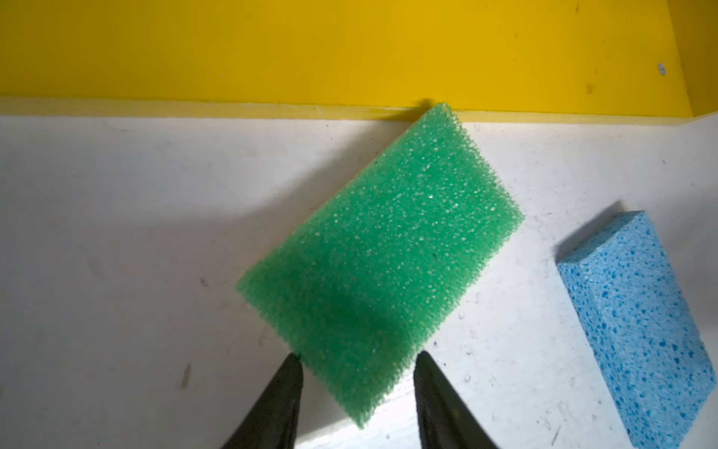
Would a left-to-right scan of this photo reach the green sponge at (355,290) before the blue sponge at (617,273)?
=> yes
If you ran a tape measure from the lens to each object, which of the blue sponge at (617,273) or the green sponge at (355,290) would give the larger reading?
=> the blue sponge
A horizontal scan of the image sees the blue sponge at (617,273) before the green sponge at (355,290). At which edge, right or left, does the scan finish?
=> left
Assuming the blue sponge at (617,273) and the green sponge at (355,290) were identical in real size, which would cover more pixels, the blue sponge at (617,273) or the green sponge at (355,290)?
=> the green sponge
